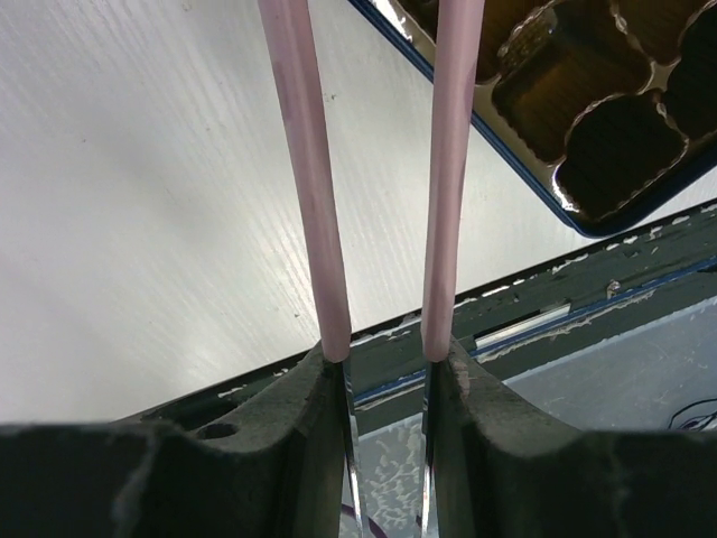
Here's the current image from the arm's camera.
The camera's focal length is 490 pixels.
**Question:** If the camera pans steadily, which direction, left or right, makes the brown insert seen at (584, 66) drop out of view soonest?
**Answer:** left

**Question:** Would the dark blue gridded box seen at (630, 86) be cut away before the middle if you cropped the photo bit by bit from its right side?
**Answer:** yes

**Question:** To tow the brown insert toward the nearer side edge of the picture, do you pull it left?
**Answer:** no

